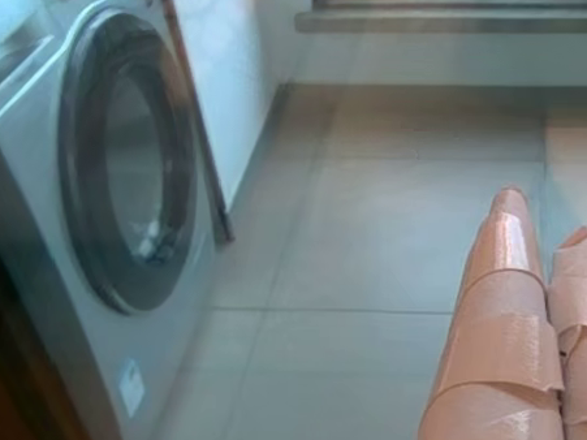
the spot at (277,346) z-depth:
100 cm
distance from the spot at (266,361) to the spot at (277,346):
3 cm
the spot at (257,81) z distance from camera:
80 cm
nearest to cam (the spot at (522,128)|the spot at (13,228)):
The spot at (522,128)
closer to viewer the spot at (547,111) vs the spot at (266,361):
The spot at (547,111)
